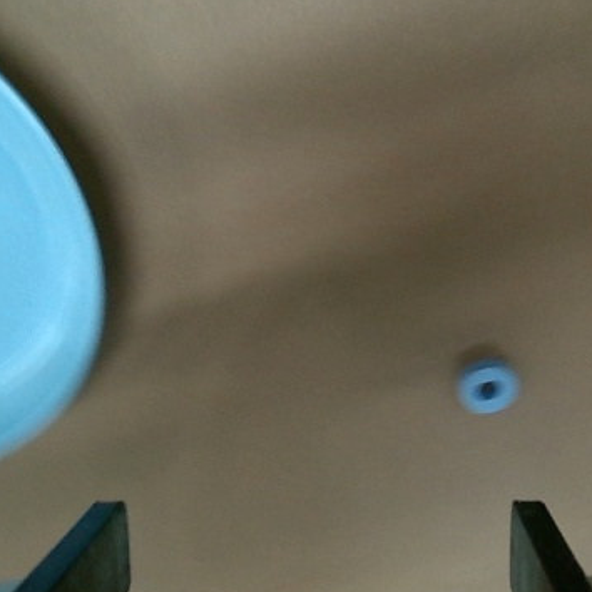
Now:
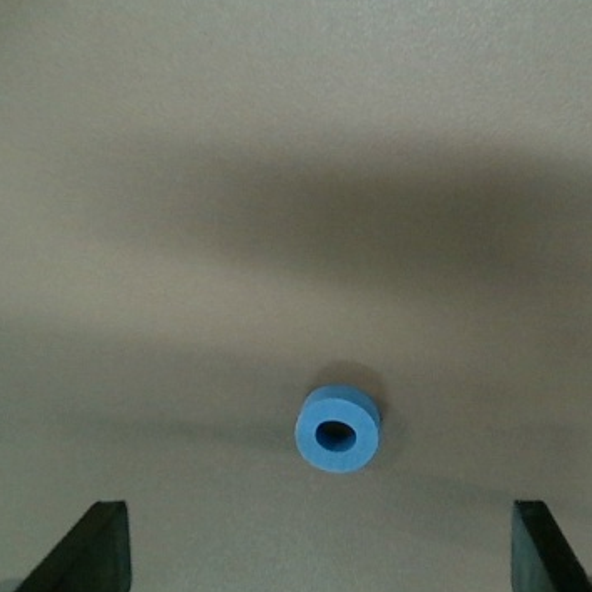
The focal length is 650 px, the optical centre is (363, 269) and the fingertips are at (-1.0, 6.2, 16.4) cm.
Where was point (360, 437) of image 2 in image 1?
[505, 385]
